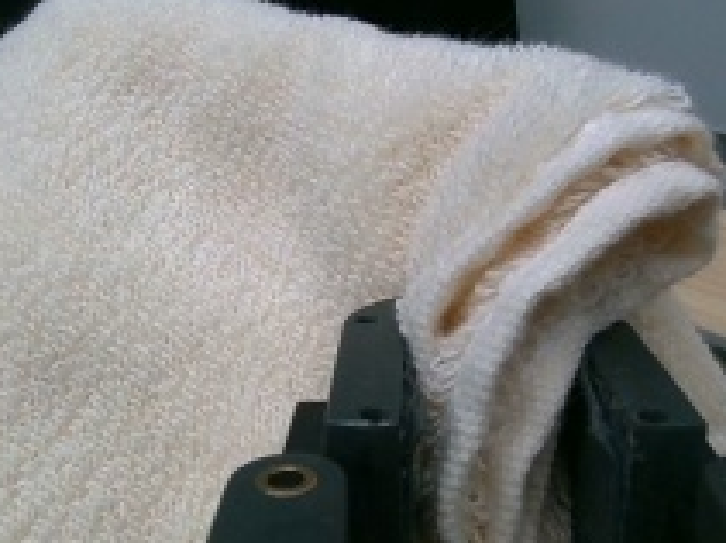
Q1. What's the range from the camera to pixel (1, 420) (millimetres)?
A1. Roughly 116 mm from the viewpoint.

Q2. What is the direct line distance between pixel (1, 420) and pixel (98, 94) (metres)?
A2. It comes to 0.063 m.

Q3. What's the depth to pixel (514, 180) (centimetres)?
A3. About 9.0 cm.

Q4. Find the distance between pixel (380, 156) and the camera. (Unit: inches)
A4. 4.2 in.

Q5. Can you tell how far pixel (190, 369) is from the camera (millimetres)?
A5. Looks like 115 mm.

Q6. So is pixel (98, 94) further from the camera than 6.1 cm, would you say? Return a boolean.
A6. True

